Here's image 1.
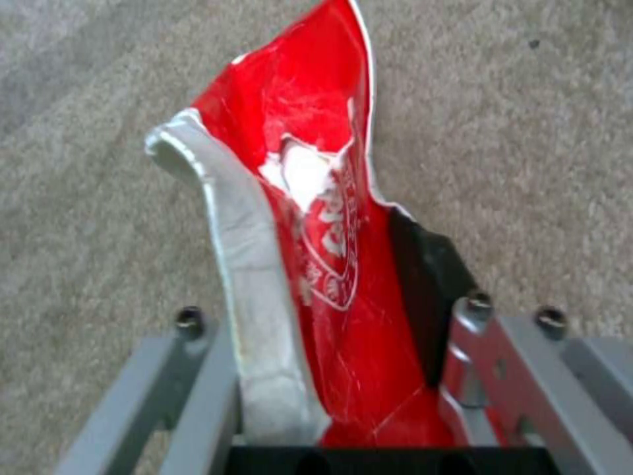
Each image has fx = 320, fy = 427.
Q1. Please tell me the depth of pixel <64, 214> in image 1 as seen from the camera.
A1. Maybe 16.0cm.

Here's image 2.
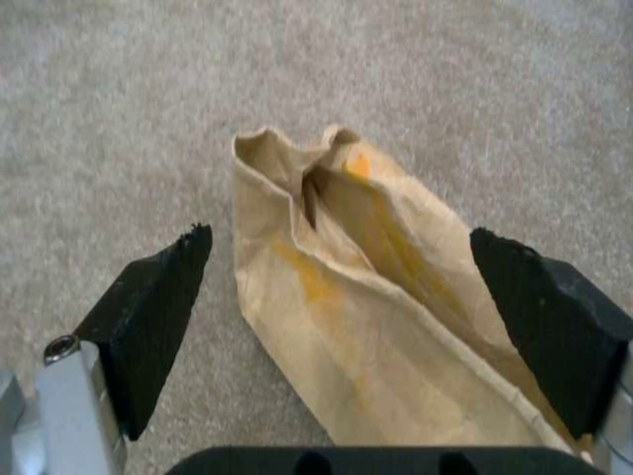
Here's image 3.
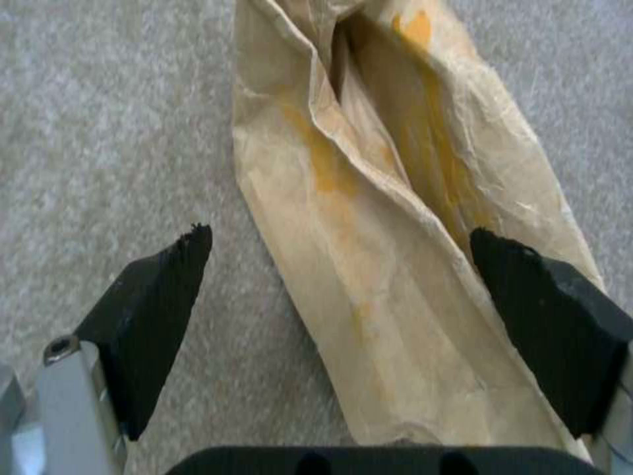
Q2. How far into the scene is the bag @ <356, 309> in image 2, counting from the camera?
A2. Depth: 15.2cm.

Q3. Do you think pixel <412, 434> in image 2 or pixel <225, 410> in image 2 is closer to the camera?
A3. Pixel <412, 434> in image 2 sits closer.

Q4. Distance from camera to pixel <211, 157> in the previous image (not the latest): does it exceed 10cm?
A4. Yes.

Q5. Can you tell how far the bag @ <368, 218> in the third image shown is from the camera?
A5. Roughly 12.7cm.

